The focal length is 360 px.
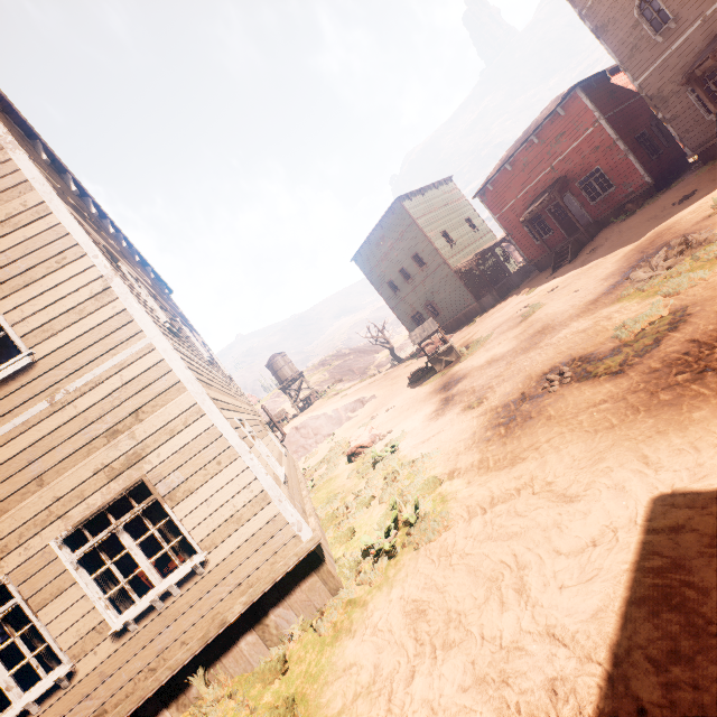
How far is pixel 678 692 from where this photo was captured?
83.7 inches

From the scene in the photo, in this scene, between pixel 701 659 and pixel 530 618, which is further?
pixel 530 618

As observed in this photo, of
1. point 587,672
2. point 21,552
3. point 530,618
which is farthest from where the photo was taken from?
point 21,552

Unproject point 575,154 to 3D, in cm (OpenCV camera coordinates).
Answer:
(1184, -1117, 1958)

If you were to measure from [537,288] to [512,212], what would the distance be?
25.0 ft

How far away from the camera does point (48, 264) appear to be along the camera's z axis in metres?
5.53

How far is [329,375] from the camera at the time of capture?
51.6 m

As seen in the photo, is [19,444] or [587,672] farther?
[19,444]

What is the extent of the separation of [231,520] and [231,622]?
1.36 meters

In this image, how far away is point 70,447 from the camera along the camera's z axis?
17.0ft

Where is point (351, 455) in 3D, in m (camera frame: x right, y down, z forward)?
(-0.27, 3.55, 13.12)

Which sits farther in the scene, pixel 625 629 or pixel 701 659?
pixel 625 629

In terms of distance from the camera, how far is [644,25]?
48.0 ft

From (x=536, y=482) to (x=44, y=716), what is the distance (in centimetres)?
708

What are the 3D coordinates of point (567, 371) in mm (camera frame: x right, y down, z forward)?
(4230, 261, 7258)

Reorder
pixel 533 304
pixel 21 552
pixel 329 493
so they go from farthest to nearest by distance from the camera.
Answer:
pixel 533 304, pixel 329 493, pixel 21 552

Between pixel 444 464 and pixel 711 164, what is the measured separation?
17497 millimetres

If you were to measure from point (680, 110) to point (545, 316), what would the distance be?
12274 mm

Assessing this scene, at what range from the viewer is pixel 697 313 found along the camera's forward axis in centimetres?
589

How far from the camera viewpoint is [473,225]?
104 feet

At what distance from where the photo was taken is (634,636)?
2529 mm

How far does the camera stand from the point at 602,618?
9.11 feet

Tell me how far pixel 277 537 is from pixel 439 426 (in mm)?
5689
